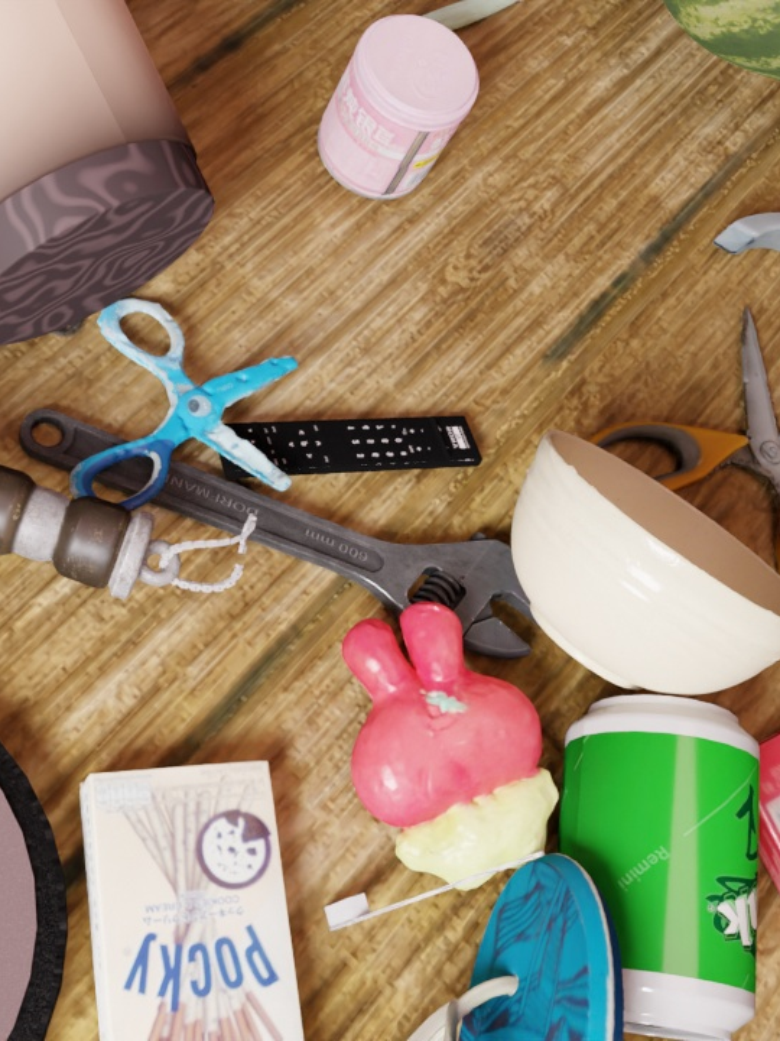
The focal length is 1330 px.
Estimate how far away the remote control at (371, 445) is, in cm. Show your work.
Opposite edges: (254, 447), (475, 440)
Real size across the line of sight ≈ 11.0 cm
Size in the image = √((475 − 254)² + (447 − 440)²) = 221 px
Distance from the camera = focal length × real size / size in the image = 1330 × 11.0 / 221 = 66.2 cm
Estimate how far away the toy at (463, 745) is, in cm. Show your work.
Opposite edges: (449, 608), (449, 883)
Real size across the line of sight ≈ 12.6 cm
Size in the image = 883 − 608 = 275 px
Distance from the camera = focal length × real size / size in the image = 1330 × 12.6 / 275 = 60.9 cm
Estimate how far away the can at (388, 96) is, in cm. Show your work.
Opposite edges: (442, 24), (358, 195)
Real size across the line of sight ≈ 10.2 cm
Size in the image = √((442 − 358)² + (195 − 24)²) = 191 px
Distance from the camera = focal length × real size / size in the image = 1330 × 10.2 / 191 = 71.0 cm
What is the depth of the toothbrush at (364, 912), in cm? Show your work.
Opposite edges: (326, 918), (540, 851)
Real size across the line of sight ≈ 8.7 cm
Size in the image = √((540 − 326)² + (918 − 851)²) = 224 px
Distance from the camera = focal length × real size / size in the image = 1330 × 8.7 / 224 = 51.7 cm
